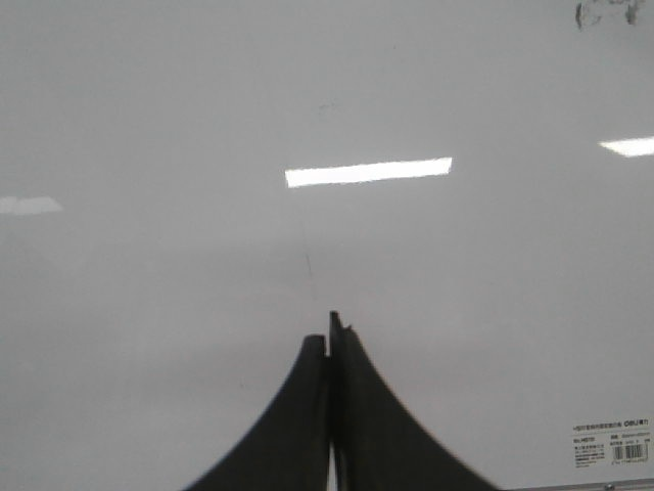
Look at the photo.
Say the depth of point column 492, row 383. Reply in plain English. Around 31.0 cm.
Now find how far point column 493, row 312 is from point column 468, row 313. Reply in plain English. 1.5 cm
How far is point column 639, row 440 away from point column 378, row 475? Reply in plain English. Approximately 31.1 cm.
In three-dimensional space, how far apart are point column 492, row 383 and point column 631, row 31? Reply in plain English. Roughly 22.7 cm in a straight line.
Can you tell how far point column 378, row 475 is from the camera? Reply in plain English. Roughly 6.3 cm.
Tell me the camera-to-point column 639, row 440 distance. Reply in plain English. It's 30.0 cm away.
